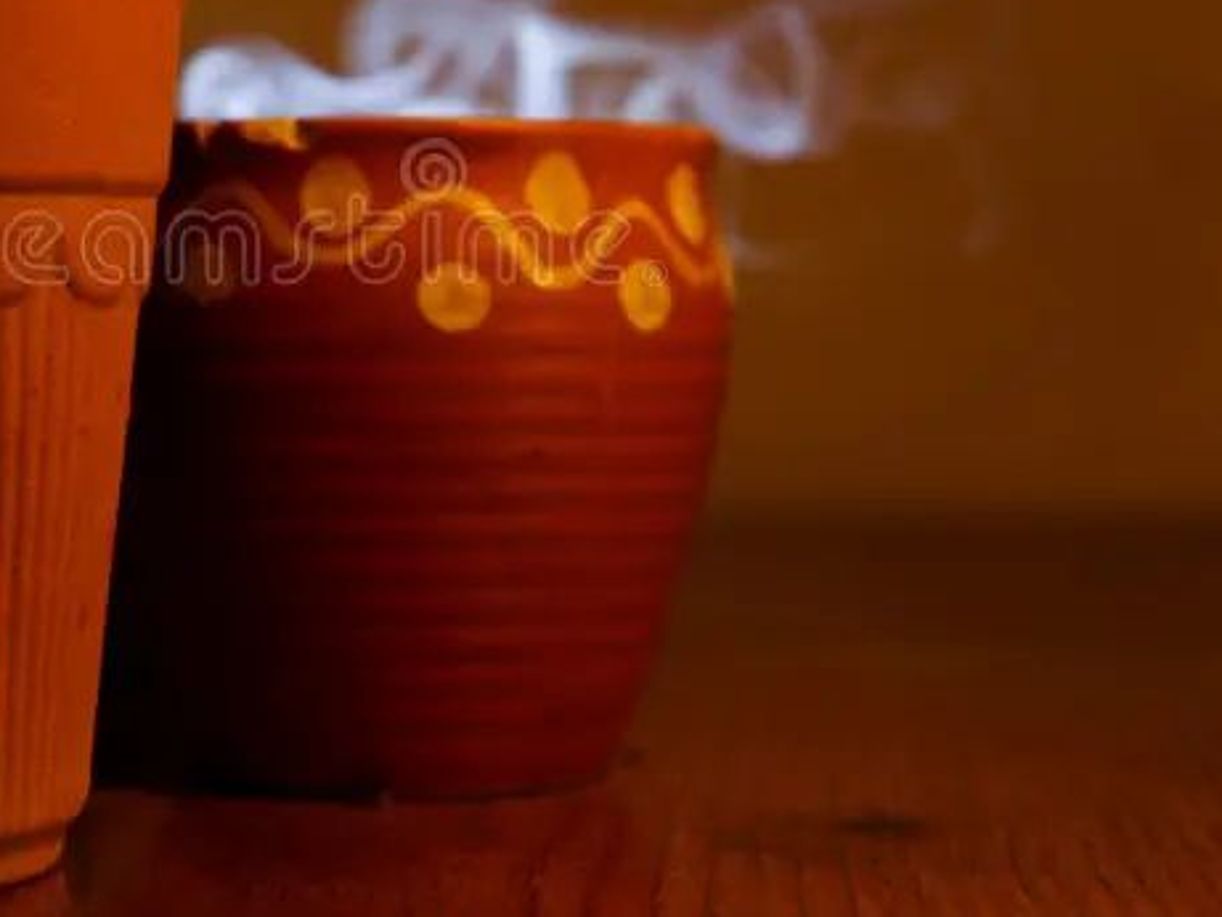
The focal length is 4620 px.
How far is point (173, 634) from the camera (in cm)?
48.6
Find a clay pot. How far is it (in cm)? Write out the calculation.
Pixel: (409, 454)
Opposite edges: (266, 788), (557, 125)
Apparent size = √((557 − 266)² + (788 − 125)²) = 724 px
True size ≈ 7.6 cm
Depth = focal length × true size / apparent size = 4620 × 7.6 / 724 = 48.5 cm
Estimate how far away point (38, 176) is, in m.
0.42
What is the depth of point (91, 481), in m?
0.44
